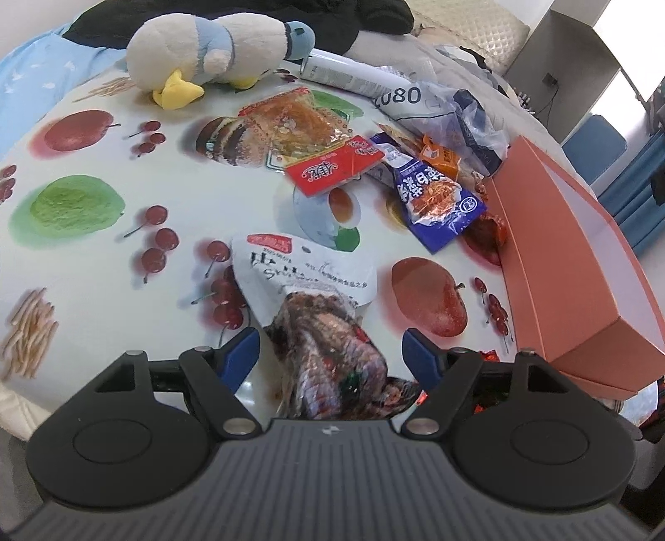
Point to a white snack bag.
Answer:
(316,300)

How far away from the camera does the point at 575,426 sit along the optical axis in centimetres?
4.6

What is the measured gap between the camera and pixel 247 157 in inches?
11.43

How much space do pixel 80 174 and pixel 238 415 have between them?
0.264 metres

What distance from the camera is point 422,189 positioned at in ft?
1.118

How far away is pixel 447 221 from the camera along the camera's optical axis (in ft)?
1.071

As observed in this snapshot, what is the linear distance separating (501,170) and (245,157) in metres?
0.368

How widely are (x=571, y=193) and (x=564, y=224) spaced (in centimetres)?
25.3

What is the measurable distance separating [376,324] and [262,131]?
0.791ft

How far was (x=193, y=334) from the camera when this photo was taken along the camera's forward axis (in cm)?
16.8

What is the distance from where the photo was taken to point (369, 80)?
18.04 inches

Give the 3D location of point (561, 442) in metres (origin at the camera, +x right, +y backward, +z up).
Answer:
(0.048, -0.044, -0.038)

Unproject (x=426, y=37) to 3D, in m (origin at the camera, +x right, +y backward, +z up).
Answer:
(0.513, -1.313, 1.230)

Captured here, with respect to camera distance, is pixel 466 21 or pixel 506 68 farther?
pixel 506 68

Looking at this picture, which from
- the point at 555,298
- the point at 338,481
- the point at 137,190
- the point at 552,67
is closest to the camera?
the point at 338,481

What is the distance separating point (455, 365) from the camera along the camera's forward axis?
8.8 cm

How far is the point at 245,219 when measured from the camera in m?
0.240

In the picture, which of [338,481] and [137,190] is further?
[137,190]

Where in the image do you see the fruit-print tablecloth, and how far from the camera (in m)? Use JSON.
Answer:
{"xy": [83, 250], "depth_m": 0.163}
